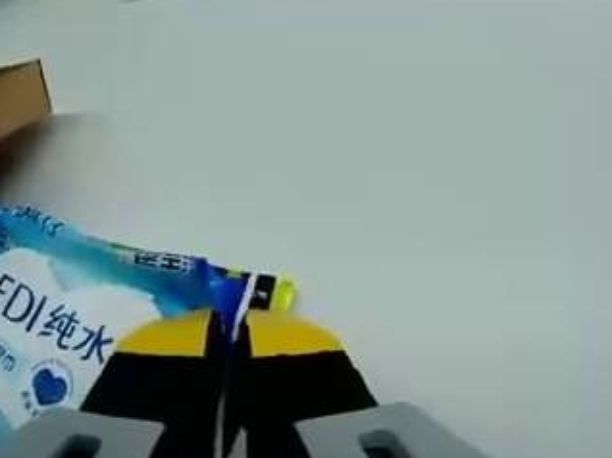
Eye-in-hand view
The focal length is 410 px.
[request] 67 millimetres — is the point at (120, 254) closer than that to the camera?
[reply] no
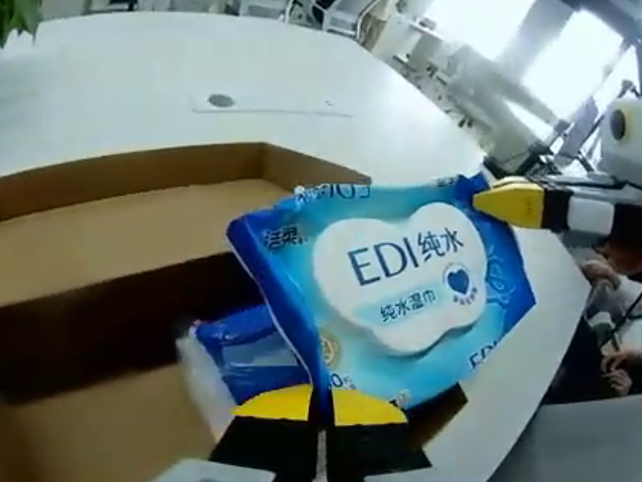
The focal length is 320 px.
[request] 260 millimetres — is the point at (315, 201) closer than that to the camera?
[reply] yes
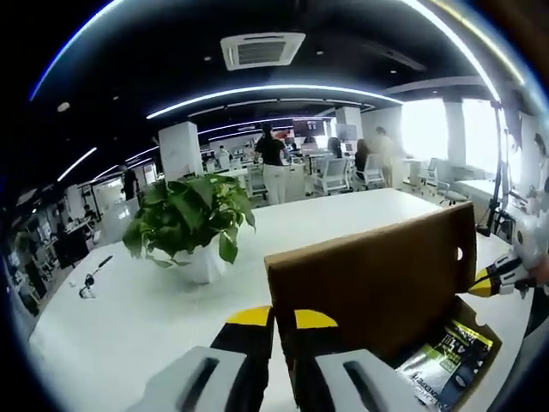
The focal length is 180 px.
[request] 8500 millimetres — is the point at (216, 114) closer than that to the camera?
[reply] yes
